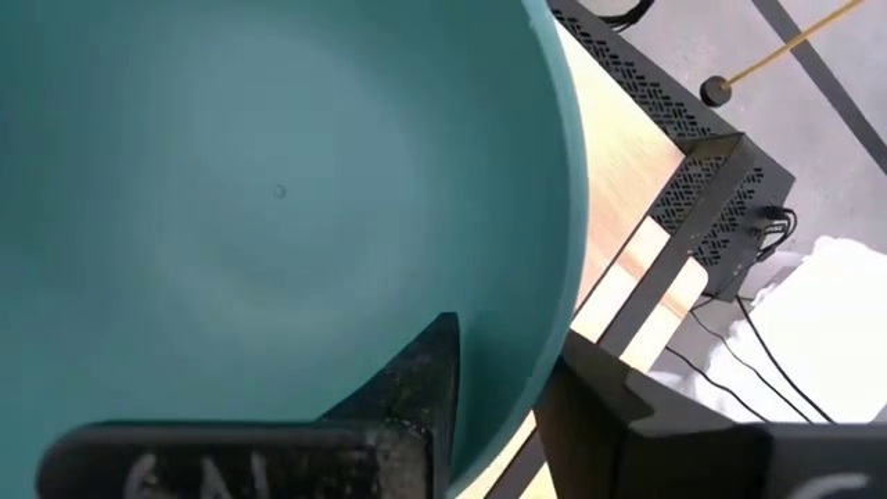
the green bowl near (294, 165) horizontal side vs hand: Left
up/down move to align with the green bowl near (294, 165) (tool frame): Up: 1.3 in
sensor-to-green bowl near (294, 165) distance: 5.3 in
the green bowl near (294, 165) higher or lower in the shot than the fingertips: Higher
